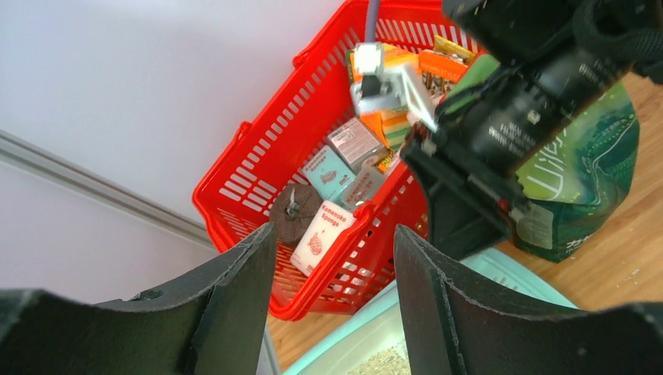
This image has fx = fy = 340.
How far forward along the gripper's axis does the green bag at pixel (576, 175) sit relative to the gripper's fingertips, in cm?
15.3 centimetres forward.

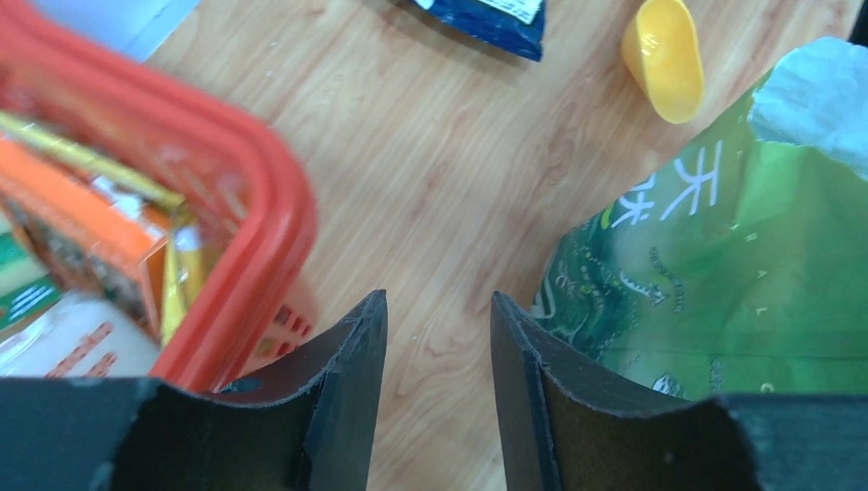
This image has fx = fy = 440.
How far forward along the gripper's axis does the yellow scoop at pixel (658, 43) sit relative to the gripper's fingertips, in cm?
30.0 centimetres forward.

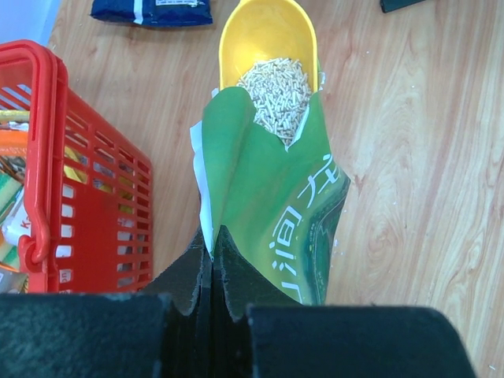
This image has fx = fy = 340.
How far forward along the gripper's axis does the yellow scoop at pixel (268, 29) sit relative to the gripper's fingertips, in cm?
13.5 centimetres forward.

